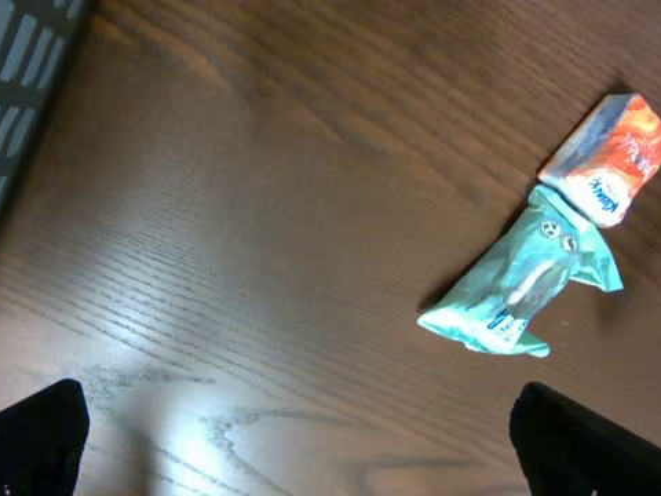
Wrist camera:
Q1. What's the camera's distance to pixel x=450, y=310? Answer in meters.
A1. About 0.302 meters.

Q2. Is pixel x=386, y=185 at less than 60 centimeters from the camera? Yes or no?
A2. Yes.

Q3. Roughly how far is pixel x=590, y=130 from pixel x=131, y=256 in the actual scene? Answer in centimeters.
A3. About 31.2 centimeters.

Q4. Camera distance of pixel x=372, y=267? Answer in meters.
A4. About 0.311 meters.

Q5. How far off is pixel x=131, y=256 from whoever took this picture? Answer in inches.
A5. About 10.9 inches.

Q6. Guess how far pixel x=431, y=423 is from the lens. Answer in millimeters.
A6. About 347 millimeters.

